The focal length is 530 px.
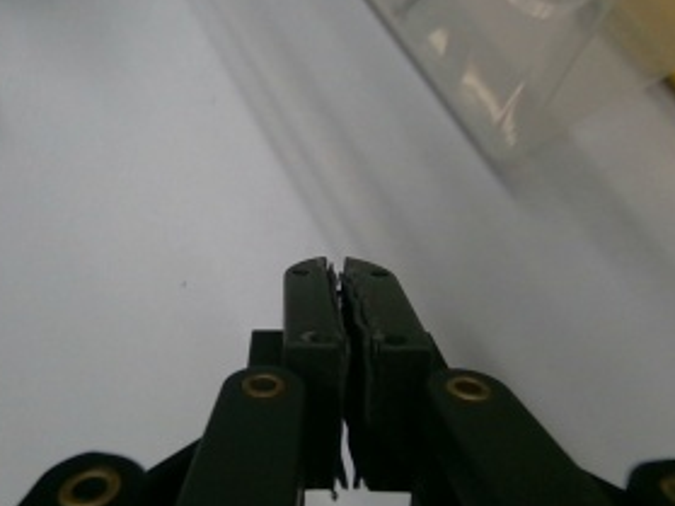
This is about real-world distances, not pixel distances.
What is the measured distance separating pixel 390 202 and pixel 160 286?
0.085 meters

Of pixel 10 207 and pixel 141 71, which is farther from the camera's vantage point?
pixel 141 71

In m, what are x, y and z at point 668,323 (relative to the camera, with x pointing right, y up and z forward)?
(0.104, -0.022, 0.178)

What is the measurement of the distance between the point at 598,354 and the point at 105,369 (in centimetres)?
15.9

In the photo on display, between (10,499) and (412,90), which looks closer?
(10,499)

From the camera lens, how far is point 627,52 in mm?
207

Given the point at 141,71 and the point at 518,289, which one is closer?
the point at 518,289

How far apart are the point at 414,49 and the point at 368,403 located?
0.542ft

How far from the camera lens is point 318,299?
95 mm

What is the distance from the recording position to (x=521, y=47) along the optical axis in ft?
0.684

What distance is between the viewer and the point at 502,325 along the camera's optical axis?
0.575ft

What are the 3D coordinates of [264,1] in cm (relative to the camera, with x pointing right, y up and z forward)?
(-3.0, 10.3, 21.5)

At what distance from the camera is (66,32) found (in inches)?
8.21

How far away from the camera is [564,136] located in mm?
197

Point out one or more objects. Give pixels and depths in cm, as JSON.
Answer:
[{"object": "drawer", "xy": [545, 54], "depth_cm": 20.8}]

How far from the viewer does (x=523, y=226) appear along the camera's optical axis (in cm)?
18.6

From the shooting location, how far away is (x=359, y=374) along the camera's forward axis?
8.4 cm
